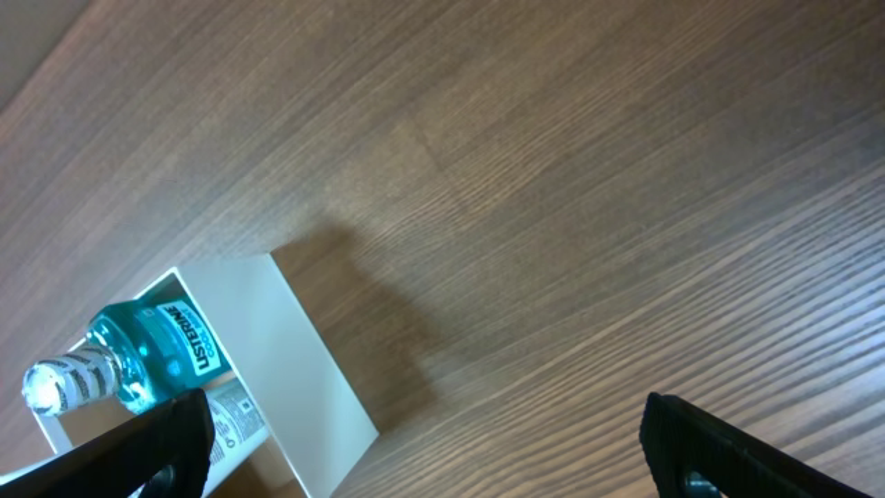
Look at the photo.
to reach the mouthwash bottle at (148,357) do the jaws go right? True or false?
false
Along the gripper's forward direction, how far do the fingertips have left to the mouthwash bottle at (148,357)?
approximately 14.5 centimetres
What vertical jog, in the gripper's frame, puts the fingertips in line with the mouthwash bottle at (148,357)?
down by 10.2 centimetres
